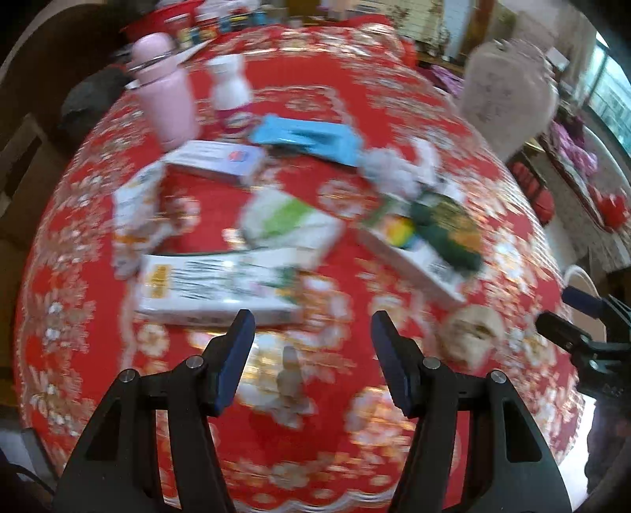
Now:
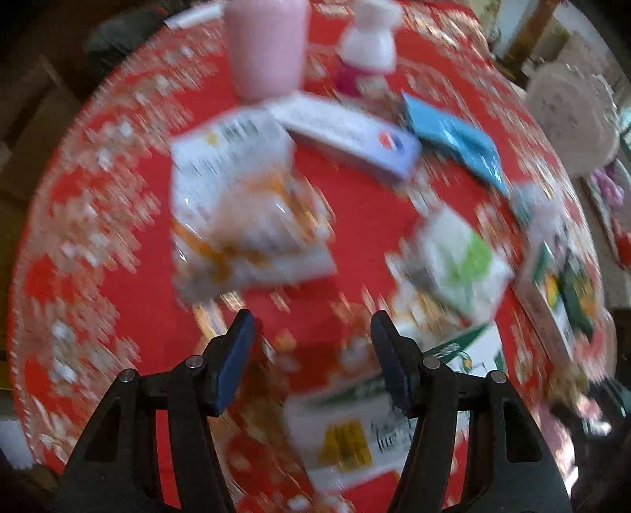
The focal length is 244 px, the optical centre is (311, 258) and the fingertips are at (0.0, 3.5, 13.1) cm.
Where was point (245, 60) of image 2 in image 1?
[154, 127]
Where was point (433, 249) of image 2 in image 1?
[251, 217]
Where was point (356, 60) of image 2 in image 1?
[222, 107]
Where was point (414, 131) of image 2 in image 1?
[255, 143]
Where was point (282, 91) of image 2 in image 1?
[182, 140]
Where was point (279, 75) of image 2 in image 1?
[177, 131]
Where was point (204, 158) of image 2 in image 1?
[131, 194]
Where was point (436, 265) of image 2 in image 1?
[253, 227]
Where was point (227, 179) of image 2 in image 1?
[139, 204]
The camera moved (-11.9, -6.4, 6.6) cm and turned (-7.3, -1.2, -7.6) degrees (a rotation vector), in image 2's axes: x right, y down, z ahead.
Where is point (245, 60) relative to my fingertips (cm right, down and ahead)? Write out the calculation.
In image 1: (154, 127)
Lens distortion: too large to triangulate
Depth by eye ≈ 14.7 cm
Right of the camera ≈ -5.5 cm
Down from the camera ≈ -16.4 cm
From the fingertips = (right, down, depth) - fingertips = (-5.5, -16.4, 14.7) - (0.0, 3.5, 13.1) = (-5.5, -19.9, 1.6) cm
Is that point where the fingertips would close? no
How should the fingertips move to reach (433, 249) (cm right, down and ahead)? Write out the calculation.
In image 1: (251, 217)
Lens distortion: too large to triangulate
Depth by eye ≈ 13.8 cm
Right of the camera ≈ 7.6 cm
Down from the camera ≈ -0.6 cm
From the fingertips = (right, down, depth) - fingertips = (7.6, -0.6, 13.8) - (0.0, 3.5, 13.1) = (7.6, -4.1, 0.7) cm
Is that point where the fingertips would close? no
